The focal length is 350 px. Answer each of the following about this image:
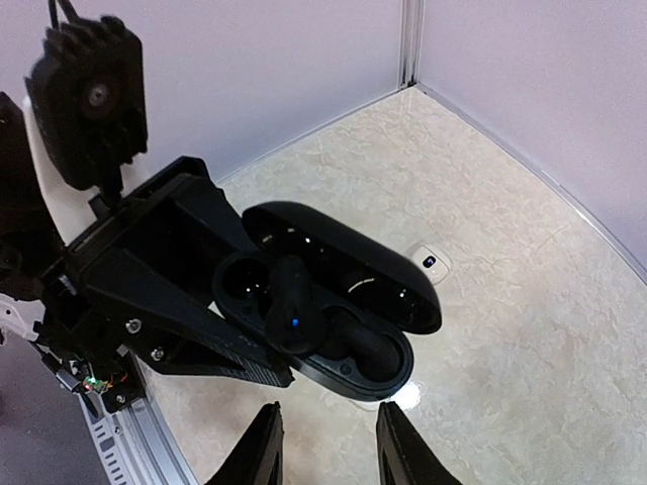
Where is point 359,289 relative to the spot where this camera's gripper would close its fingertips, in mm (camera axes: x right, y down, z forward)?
(8, -39, 2)

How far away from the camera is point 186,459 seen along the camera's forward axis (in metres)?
0.348

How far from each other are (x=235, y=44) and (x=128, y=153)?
447 mm

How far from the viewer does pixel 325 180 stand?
0.560 meters

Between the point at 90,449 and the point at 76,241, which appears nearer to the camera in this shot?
the point at 76,241

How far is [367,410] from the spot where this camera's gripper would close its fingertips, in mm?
319

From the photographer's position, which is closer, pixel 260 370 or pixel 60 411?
pixel 260 370

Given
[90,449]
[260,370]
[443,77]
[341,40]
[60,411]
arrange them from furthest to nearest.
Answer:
1. [443,77]
2. [341,40]
3. [60,411]
4. [90,449]
5. [260,370]

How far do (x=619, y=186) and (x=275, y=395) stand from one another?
610mm

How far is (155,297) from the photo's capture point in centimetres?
10.4

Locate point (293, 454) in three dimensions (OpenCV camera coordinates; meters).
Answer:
(-0.037, 0.249, 0.349)

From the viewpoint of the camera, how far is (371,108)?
65.3 centimetres

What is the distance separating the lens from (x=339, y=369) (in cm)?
8.9

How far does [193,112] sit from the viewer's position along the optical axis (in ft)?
1.626

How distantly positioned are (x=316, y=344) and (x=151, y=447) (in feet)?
1.400

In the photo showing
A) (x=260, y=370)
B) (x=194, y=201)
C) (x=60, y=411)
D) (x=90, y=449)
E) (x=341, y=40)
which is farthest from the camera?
(x=341, y=40)

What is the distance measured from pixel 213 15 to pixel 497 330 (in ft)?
1.916

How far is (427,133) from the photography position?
603 mm

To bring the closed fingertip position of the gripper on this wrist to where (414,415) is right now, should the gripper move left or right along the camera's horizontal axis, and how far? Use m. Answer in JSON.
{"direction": "right", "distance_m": 0.105}

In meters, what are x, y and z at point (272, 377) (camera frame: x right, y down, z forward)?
(-0.017, 0.044, 0.103)

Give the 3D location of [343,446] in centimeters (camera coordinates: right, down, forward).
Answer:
(2.1, 23.8, 35.1)

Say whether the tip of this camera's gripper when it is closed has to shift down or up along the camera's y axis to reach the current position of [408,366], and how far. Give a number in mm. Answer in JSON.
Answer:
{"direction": "up", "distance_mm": 18}

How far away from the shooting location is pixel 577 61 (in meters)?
0.371

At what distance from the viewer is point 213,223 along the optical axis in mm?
127

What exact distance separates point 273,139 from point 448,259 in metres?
0.391
